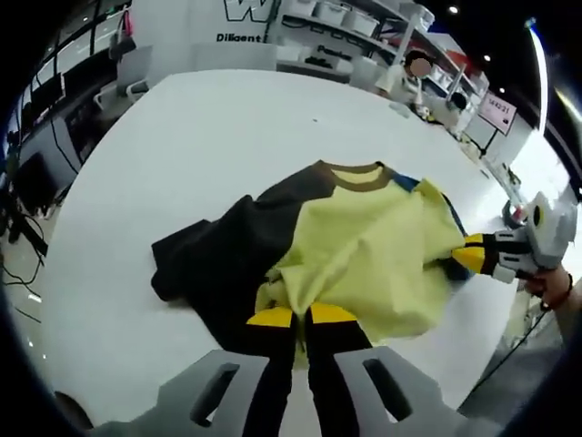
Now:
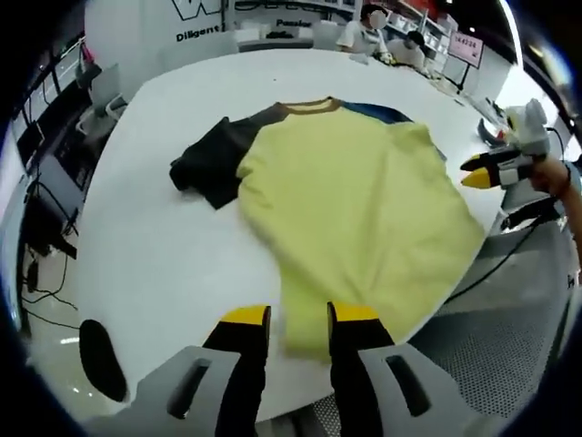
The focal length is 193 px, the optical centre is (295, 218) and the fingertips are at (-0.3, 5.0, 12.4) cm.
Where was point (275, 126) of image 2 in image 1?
[318, 204]
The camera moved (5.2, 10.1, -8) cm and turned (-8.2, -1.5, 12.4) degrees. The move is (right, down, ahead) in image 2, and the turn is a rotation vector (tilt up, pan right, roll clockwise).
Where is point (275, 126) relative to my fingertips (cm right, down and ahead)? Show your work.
Same point in image 1: (318, 204)
Lens distortion: too large to triangulate
Depth ≈ 25.8 cm
Right of the camera ≈ -3.0 cm
Down from the camera ≈ -13.4 cm
Offset = (right, down, depth) - fingertips = (-3.0, -13.4, 25.8) - (-0.3, 5.0, 12.4) = (-2.7, -18.4, 13.4) cm
If I closed now, would that point be between the fingertips? no
